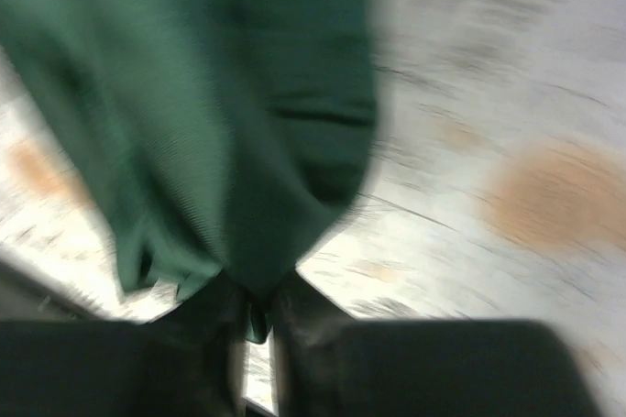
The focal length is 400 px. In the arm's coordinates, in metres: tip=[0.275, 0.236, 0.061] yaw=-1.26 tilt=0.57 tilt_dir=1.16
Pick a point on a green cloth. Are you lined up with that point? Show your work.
Green cloth: pixel (196, 79)
Going straight down, the gripper lands at: (308, 192)
Gap right in the picture ≈ -0.043 m
Gap up in the picture ≈ 0.054 m
Picture right, in the arm's axes = (cos(yaw), sin(yaw)) = (cos(-1.26), sin(-1.26)) = (0.306, -0.952)
Picture up, in the arm's axes = (-sin(yaw), cos(yaw)) = (0.952, 0.306)
Move = gap right × picture right + gap up × picture up = -0.043 × (0.306, -0.952) + 0.054 × (0.952, 0.306) = (0.038, 0.057) m
Goal = tip + move = (0.275, 0.236) + (0.038, 0.057) = (0.313, 0.293) m
Length of the move = √(0.038² + 0.057²) = 0.069 m
Lined up (within 0.02 m)? 0.069 ≥ 0.02, so no
